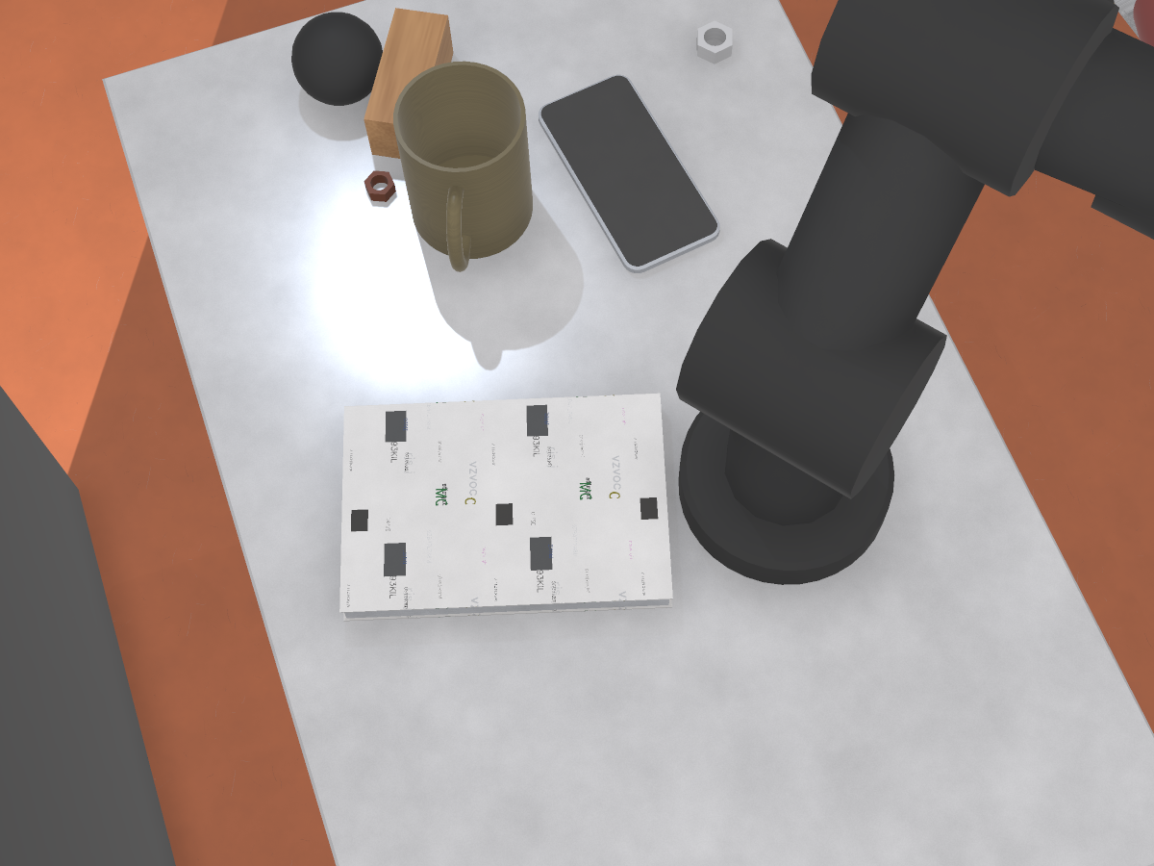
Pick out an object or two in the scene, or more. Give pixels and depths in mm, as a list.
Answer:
- book (504, 507): 1110 mm
- nut (377, 179): 1231 mm

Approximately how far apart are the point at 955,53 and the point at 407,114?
0.45 m

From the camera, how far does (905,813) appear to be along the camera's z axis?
3.418ft

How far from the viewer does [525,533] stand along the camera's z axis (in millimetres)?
1103

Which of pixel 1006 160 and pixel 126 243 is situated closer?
pixel 1006 160

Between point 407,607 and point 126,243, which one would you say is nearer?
point 407,607

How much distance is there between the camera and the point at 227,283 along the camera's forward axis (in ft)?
3.95

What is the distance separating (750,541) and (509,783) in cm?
21.4

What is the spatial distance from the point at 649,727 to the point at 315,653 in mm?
218

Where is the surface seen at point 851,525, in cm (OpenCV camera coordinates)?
(17.4, 5.9, 108.2)

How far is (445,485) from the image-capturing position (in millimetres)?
1118

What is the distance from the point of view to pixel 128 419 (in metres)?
1.89

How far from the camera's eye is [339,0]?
6.957 ft

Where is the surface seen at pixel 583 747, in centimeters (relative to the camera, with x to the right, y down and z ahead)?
(0.4, 19.6, 106.3)

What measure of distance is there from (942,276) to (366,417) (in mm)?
992

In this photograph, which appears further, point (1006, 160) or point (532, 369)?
point (532, 369)

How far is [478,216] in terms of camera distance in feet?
3.80

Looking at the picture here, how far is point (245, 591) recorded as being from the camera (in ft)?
5.92
